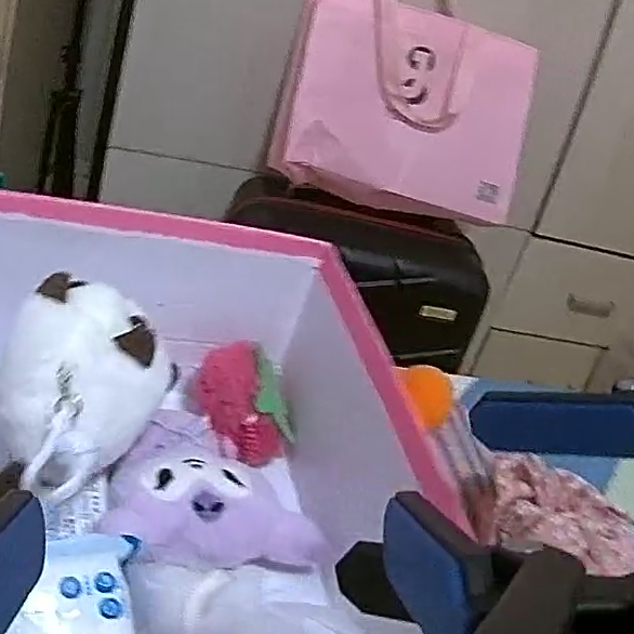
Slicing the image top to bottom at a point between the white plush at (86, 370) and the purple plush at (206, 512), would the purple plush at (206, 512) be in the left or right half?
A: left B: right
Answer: B
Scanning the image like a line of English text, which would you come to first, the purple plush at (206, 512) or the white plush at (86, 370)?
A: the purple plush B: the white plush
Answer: B
